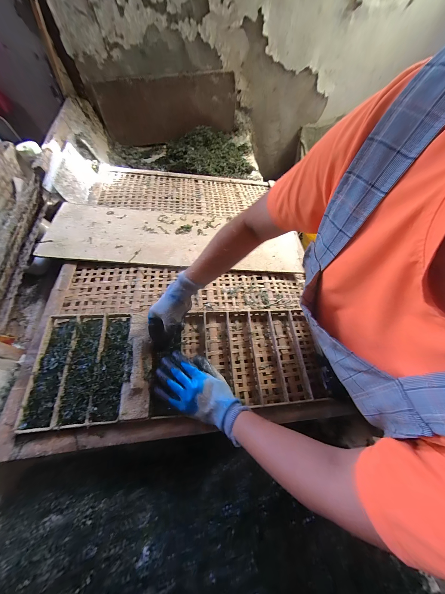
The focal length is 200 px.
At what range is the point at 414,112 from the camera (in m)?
0.151

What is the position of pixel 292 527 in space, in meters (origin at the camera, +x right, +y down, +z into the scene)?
(0.124, 0.406, 0.351)

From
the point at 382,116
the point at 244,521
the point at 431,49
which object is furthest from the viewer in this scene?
the point at 431,49

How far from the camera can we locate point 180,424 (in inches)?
16.16

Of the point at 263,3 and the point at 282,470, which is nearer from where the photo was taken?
the point at 282,470

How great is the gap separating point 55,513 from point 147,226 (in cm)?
71.1

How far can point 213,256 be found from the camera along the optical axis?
0.394 meters

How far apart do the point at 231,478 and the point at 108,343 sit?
383 mm

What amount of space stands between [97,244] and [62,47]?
0.998 meters

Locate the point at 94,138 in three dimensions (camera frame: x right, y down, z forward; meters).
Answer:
(-0.702, -0.872, 1.094)

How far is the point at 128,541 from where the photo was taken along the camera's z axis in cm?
35.6

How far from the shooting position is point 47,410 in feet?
1.259

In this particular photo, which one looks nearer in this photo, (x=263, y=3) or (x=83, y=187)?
(x=83, y=187)

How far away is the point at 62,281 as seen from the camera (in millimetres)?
543

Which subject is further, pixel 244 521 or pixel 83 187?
pixel 83 187

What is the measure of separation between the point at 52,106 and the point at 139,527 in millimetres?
1758

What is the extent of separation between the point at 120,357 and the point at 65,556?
33.0 centimetres

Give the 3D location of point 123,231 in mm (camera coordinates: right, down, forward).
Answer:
(-322, -213, 644)

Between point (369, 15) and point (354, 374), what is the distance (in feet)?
5.725

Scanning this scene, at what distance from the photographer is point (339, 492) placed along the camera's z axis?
21.8 cm

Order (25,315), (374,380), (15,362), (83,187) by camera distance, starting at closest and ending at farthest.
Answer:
(374,380)
(15,362)
(25,315)
(83,187)

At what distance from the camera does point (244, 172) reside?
1.070m

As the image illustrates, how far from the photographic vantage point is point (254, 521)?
0.350 meters
